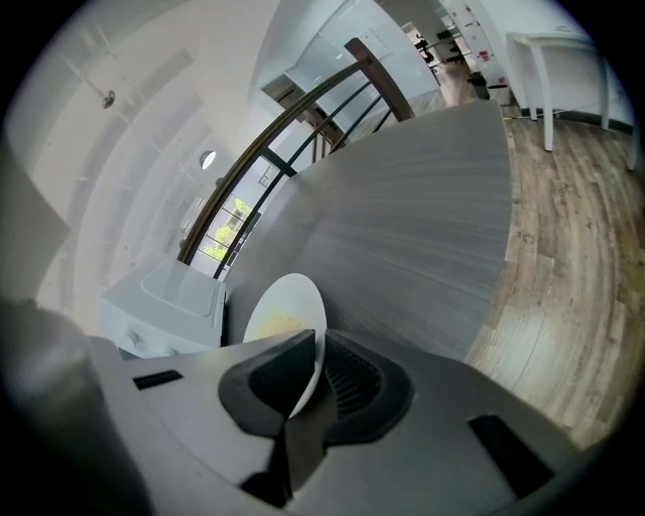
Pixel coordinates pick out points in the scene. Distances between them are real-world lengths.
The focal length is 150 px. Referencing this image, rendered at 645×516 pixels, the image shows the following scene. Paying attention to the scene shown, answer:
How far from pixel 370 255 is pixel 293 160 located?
99.0cm

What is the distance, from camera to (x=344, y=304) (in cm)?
12.3

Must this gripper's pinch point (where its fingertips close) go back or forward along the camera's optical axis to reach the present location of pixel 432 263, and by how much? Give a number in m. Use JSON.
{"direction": "back", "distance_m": 0.020}

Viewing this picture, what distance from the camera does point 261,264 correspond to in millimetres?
341

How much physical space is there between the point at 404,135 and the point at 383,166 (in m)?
0.078

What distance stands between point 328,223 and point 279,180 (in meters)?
0.883

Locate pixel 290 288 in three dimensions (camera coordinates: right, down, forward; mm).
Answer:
(-32, 33, 160)

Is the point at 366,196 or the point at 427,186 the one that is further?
the point at 366,196

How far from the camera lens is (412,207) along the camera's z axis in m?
0.118

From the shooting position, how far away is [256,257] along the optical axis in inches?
16.07

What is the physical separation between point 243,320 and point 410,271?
293 millimetres

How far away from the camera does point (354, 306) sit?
115mm

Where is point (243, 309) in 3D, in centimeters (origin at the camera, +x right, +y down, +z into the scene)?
(-16.2, 10.9, 29.3)

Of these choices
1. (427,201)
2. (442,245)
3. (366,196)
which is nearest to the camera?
(442,245)

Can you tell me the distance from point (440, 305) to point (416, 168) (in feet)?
0.462

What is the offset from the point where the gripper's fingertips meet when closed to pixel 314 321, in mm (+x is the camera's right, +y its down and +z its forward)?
(2, 4, 24)

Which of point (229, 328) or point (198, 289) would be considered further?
point (198, 289)

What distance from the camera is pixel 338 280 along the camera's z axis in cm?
14.2

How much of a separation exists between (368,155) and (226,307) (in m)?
0.525

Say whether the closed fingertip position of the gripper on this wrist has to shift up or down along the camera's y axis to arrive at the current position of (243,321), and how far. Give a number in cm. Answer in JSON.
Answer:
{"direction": "down", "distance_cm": 7.0}

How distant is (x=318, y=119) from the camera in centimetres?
214.5

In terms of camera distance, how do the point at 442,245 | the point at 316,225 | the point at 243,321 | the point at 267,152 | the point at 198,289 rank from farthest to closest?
the point at 267,152 → the point at 198,289 → the point at 243,321 → the point at 316,225 → the point at 442,245

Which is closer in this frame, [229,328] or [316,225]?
[316,225]

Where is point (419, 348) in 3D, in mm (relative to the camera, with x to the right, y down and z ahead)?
(55, 50, 69)

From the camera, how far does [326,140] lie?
8.112 ft

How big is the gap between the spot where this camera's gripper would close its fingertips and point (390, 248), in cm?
8.8

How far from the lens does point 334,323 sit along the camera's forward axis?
0.123 meters
